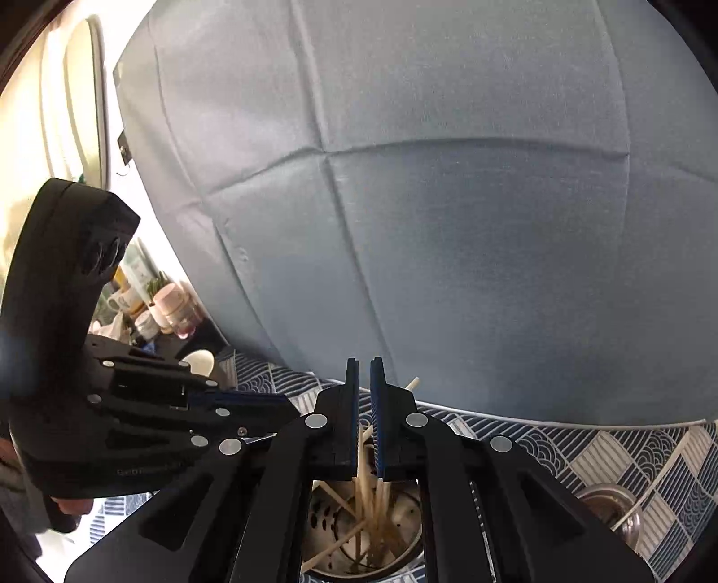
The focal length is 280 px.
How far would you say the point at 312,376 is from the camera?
17.06 inches

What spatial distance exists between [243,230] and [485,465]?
0.298 m

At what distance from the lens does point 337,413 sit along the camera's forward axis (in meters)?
0.086

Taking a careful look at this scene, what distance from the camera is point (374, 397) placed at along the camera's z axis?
3.77 inches

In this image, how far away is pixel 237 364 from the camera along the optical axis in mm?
489

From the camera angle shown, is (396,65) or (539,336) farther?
(539,336)

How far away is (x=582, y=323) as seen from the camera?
0.167 m

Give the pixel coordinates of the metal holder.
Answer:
(406, 534)

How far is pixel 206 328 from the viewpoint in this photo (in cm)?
50.6

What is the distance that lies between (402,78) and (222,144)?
182 millimetres

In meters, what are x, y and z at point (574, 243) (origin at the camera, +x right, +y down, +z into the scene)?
(0.142, -0.036, 0.139)

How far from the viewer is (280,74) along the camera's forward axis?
150 mm

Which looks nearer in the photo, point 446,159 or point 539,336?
point 446,159

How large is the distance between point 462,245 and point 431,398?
0.725 feet

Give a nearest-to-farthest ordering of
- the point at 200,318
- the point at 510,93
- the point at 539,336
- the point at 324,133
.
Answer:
the point at 510,93, the point at 324,133, the point at 539,336, the point at 200,318

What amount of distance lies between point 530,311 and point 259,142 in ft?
0.858

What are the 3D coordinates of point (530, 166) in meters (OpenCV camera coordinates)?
(0.101, -0.078, 0.126)

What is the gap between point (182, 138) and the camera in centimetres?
22.9
